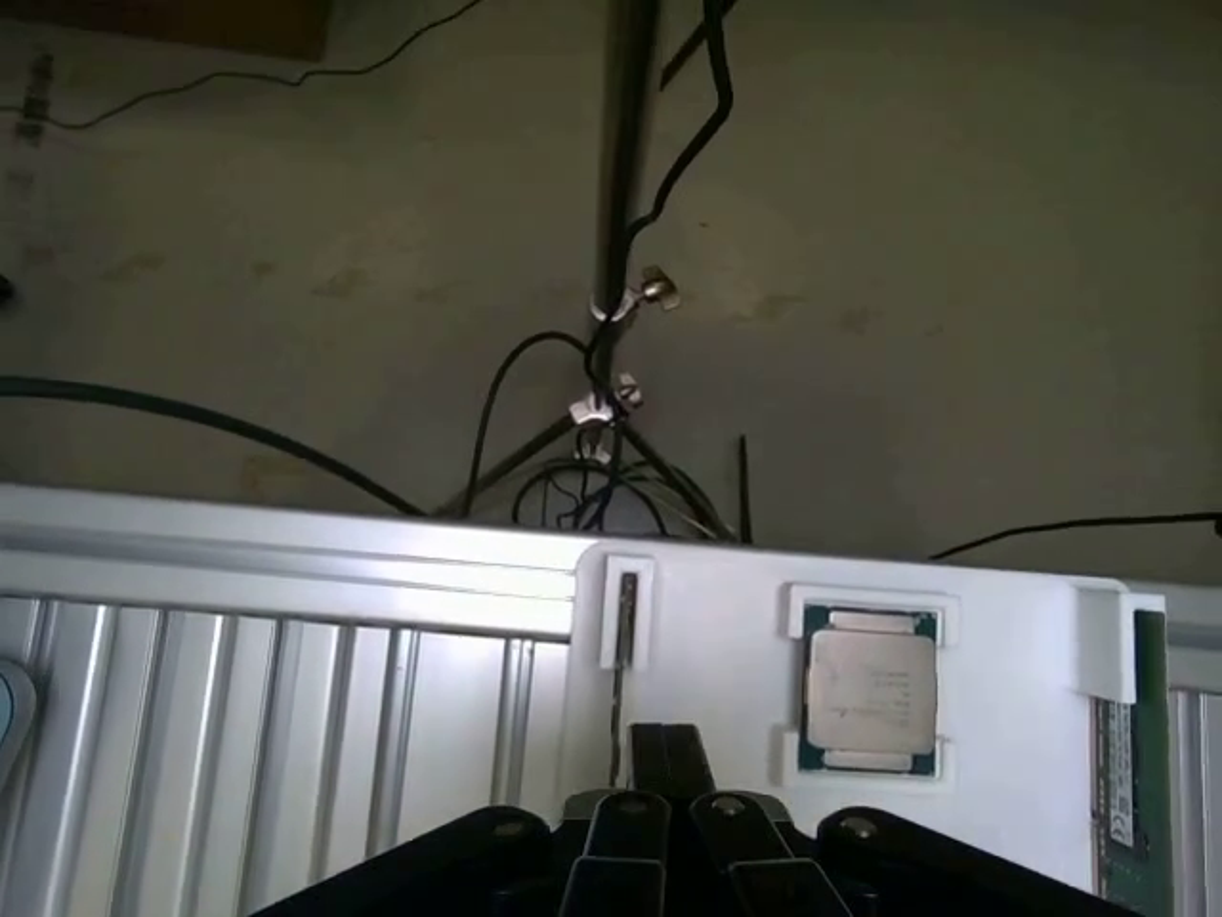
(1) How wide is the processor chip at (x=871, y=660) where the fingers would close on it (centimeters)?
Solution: 4.4 cm
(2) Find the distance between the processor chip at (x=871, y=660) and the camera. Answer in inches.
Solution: 9.6 in
